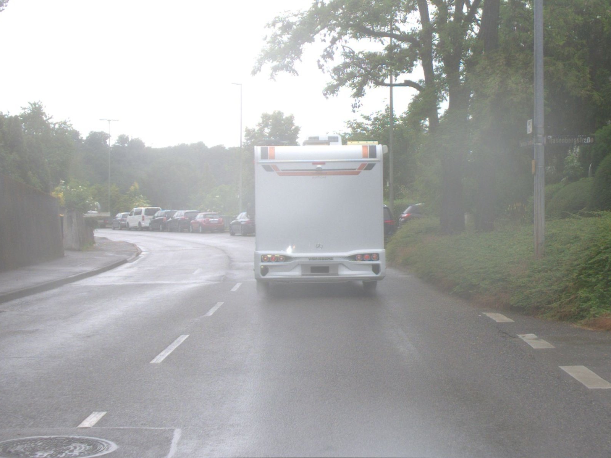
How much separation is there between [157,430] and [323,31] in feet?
74.7

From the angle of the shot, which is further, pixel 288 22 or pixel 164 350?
pixel 288 22

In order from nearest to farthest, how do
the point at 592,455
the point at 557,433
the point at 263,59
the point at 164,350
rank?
the point at 592,455 → the point at 557,433 → the point at 164,350 → the point at 263,59

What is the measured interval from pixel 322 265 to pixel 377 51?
17600mm

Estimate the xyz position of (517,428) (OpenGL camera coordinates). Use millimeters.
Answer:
(1485, -1393, -9182)

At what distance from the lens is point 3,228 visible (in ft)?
101

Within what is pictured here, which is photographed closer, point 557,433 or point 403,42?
point 557,433

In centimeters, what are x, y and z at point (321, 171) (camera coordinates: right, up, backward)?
(27, 96, -2180)

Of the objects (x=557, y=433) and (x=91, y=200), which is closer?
(x=557, y=433)

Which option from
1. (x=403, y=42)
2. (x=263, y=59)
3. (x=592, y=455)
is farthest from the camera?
(x=403, y=42)

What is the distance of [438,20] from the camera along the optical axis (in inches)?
1289

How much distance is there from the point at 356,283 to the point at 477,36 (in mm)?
12095

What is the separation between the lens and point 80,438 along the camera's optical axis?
28.5 ft

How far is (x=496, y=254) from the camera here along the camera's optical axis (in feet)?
71.4

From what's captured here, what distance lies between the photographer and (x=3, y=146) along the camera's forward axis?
33332 millimetres

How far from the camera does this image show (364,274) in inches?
857

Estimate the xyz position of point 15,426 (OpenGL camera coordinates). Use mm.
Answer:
(-2047, -1389, -9257)

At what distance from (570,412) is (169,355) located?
4928 millimetres

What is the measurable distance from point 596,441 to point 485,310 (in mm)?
10508

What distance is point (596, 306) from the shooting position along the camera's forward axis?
668 inches

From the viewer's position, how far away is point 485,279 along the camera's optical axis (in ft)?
67.7

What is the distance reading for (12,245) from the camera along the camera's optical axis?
104 ft

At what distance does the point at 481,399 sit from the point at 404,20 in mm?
22805
